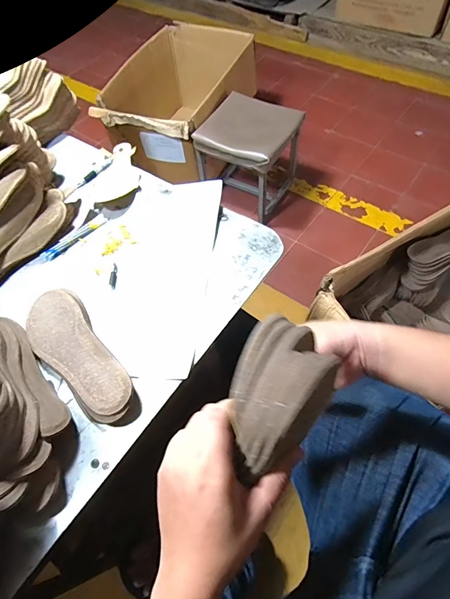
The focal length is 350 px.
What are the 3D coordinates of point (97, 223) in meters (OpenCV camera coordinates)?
(-0.244, -0.144, 0.668)

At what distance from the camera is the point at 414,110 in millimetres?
1535

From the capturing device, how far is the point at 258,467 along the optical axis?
0.30 m

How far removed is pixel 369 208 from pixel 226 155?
56.2 centimetres

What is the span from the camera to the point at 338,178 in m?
1.41

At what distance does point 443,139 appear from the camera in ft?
4.72

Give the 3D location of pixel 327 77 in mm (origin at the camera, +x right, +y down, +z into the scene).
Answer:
(496, -1072, 1685)

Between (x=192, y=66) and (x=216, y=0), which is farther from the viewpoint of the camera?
(x=216, y=0)

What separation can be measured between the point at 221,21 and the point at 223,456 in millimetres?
2647

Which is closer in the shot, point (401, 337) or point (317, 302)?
point (401, 337)

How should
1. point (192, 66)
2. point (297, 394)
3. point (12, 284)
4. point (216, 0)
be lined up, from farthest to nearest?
point (216, 0), point (192, 66), point (12, 284), point (297, 394)

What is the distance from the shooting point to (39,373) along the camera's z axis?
50.0 cm

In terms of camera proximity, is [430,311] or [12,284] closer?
[12,284]

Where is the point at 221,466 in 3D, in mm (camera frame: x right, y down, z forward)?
(-3, 136, 285)

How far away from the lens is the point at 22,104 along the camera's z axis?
2.428ft

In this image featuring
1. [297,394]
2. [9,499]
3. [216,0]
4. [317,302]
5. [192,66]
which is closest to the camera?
[297,394]

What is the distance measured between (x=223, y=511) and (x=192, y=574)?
53mm

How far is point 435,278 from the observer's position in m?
0.86

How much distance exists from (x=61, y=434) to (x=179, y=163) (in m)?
0.97

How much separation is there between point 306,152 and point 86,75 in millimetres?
1441

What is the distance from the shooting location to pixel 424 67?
167.9cm

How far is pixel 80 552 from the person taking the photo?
2.292 feet

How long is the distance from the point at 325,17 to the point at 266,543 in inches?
91.11
